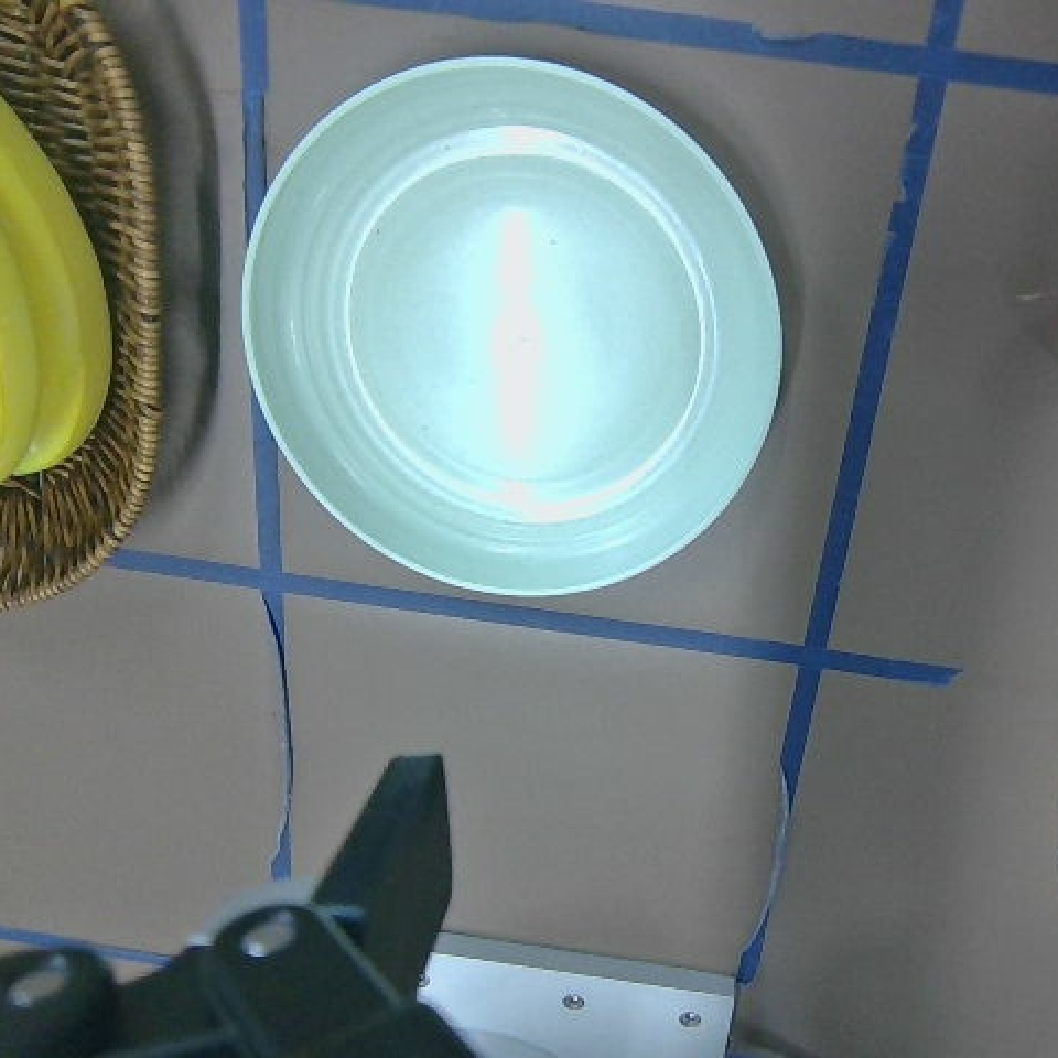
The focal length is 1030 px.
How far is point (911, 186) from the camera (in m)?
0.364
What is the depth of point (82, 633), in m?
0.465
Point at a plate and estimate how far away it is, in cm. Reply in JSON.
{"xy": [514, 314], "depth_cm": 38.5}
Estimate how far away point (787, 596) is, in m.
0.432
